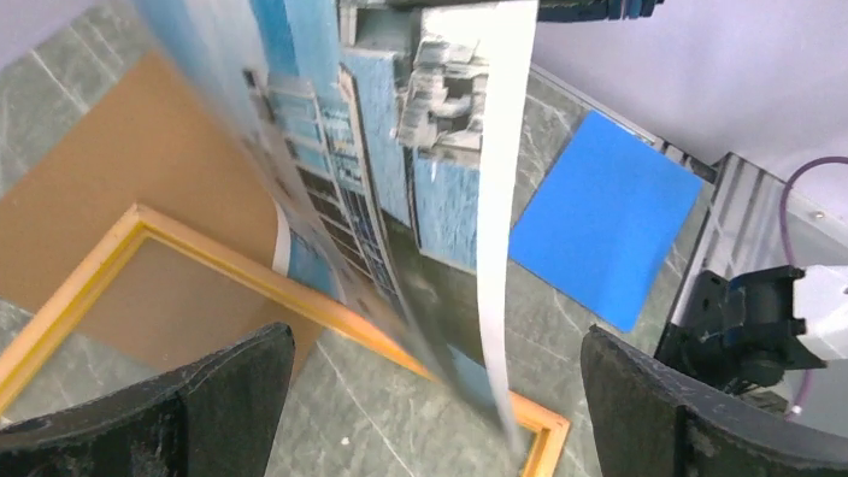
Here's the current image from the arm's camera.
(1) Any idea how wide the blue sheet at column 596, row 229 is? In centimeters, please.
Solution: roughly 16.0 cm
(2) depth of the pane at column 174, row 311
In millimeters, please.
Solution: roughly 452 mm
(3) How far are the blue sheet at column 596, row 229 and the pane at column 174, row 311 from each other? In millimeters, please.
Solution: roughly 429 mm
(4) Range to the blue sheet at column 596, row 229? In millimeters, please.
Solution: roughly 576 mm
